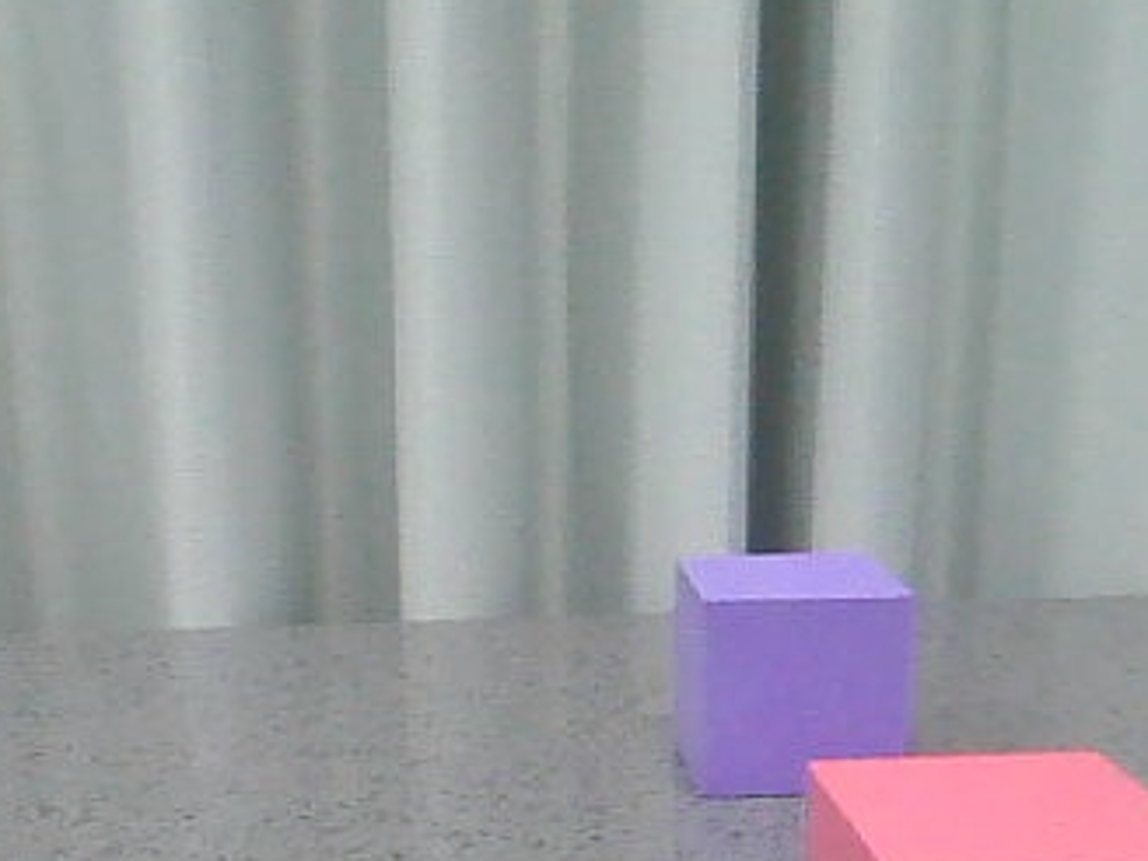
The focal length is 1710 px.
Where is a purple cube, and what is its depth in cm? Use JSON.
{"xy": [796, 645], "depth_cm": 49.5}
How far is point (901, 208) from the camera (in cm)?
69.1
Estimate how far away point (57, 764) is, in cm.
54.7
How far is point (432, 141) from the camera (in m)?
0.668
